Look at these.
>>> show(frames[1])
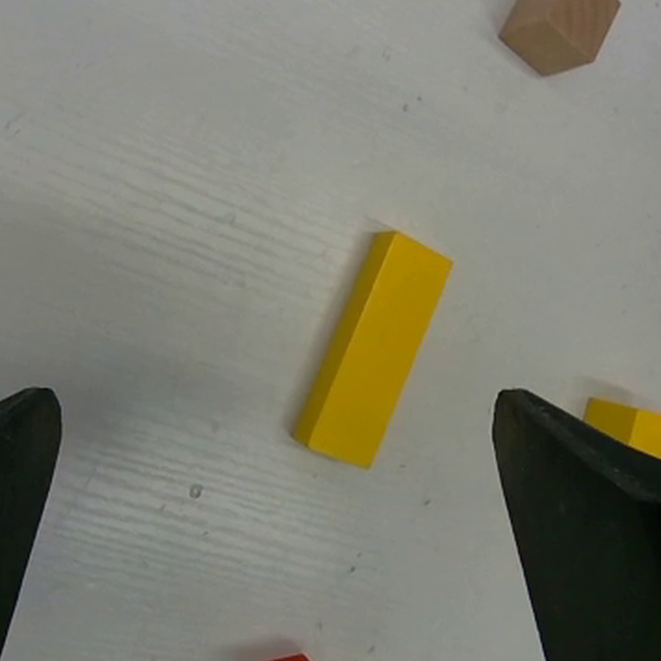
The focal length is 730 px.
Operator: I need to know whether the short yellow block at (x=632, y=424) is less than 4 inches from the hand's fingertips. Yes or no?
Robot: no
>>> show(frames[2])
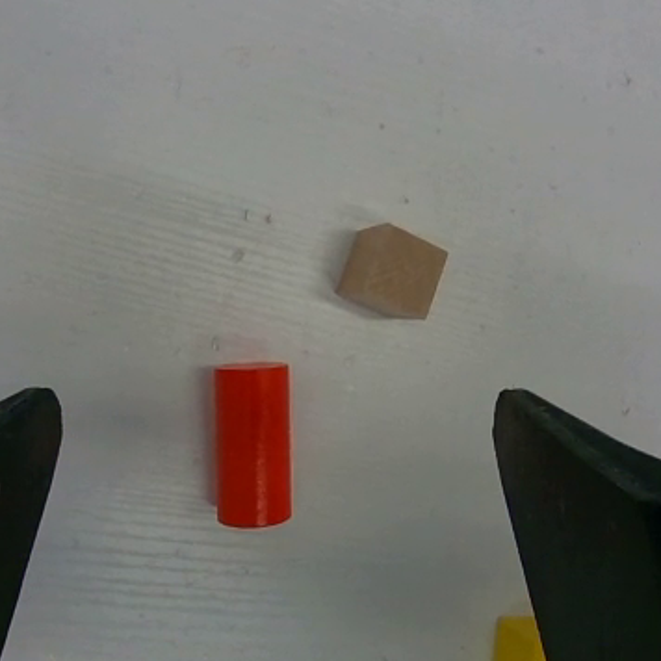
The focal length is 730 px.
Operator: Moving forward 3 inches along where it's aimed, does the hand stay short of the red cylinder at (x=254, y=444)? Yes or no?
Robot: no
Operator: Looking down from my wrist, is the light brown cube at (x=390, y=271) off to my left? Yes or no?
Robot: no
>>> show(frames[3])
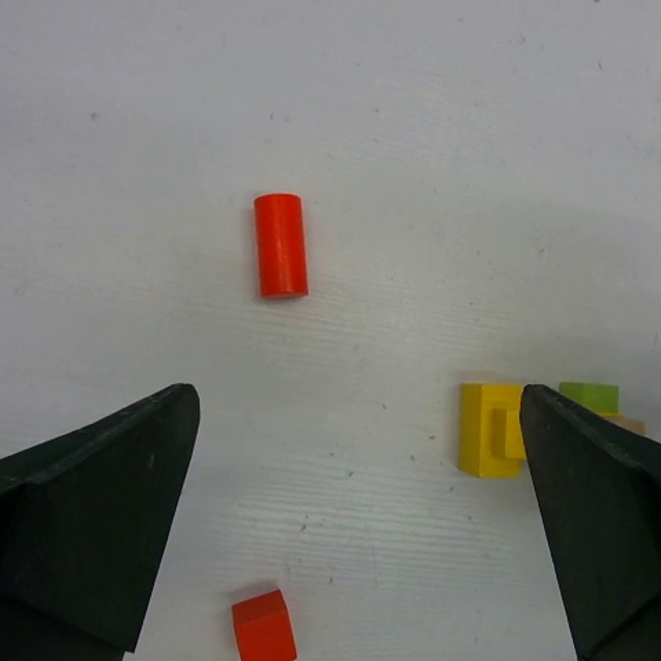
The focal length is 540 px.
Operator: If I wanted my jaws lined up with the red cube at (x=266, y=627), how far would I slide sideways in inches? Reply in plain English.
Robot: Measured left/right from the fingertips, the red cube at (x=266, y=627) sits 1.8 inches to the left.
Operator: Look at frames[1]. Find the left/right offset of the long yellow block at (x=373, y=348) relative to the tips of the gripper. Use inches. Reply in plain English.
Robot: Relative to the jaws, the side-to-side position of the long yellow block at (x=373, y=348) is 1.2 inches to the right.
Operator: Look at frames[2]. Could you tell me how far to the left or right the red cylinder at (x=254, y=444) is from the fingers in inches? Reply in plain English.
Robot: Seen from the wrist camera, the red cylinder at (x=254, y=444) is offset from the fingertips by 0.3 inches to the left.
